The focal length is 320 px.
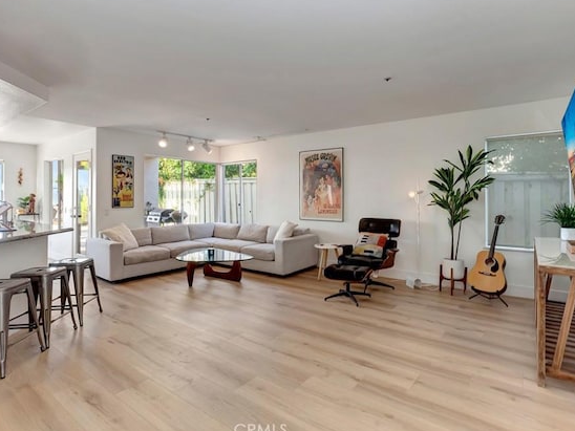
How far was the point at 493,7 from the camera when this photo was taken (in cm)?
213

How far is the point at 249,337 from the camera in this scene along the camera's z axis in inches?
122

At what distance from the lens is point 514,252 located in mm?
4314

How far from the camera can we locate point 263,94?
4025 mm

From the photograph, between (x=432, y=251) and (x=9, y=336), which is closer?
(x=9, y=336)

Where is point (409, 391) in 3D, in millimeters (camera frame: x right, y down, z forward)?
(834, 1197, 2157)

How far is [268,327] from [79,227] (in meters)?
5.30

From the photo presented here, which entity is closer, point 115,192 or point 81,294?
point 81,294

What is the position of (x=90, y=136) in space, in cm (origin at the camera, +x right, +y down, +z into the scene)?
(-356, -143, 611)

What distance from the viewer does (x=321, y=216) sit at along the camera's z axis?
623 centimetres

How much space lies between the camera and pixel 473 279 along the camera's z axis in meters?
4.14

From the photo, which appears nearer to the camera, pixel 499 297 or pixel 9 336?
pixel 9 336

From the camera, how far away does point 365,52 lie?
2.84 m

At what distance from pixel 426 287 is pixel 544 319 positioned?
2.60m

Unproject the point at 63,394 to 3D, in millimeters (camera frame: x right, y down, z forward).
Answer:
(-1482, 1193, 2243)

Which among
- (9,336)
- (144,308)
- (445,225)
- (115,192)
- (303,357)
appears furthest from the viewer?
(115,192)

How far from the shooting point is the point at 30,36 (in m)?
2.66

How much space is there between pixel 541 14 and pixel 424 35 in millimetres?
778

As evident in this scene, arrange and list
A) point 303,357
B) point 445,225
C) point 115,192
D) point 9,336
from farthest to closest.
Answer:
1. point 115,192
2. point 445,225
3. point 9,336
4. point 303,357

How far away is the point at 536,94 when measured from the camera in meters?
3.84

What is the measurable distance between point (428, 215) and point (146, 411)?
175 inches

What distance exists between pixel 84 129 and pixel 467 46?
6.39 metres

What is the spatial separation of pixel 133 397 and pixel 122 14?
2.60 metres
